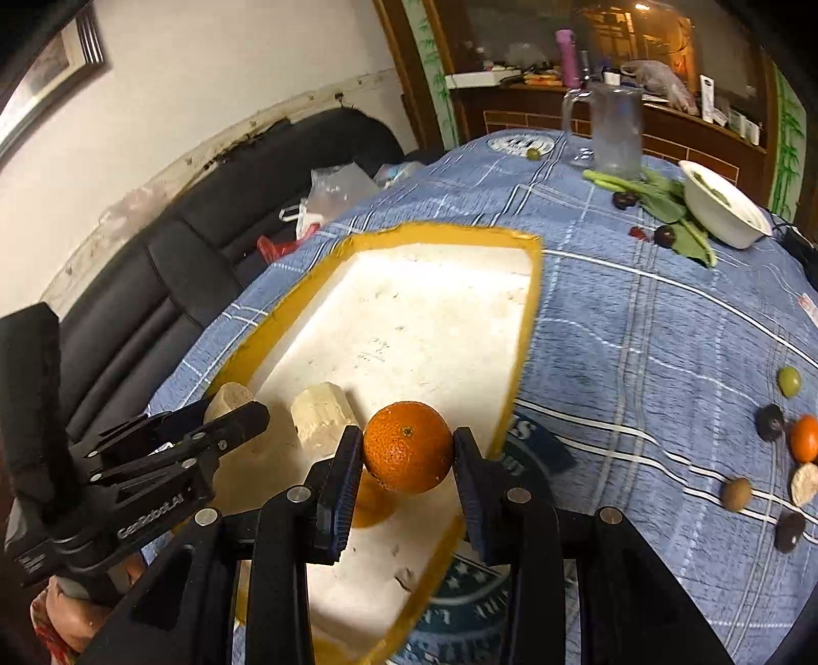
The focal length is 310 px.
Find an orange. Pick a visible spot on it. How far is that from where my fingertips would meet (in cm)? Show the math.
Where the fingertips would meet: pixel (406, 439), depth ≈ 12.9 cm
Orange: pixel (408, 446), depth ≈ 10.0 cm
Ahead = object depth - fingertip depth = 10.0 - 12.9 = -2.9 cm
Right of the fingertips ≈ 0.0 cm
Down from the fingertips ≈ -0.6 cm
Straight-line distance = sqrt(ahead^2 + right^2 + down^2) = sqrt((-2.9)^2 + 0.0^2 + (-0.6)^2) = 3.0 cm
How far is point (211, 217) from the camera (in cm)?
76.3
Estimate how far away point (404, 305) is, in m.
0.26
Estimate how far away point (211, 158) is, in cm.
82.4
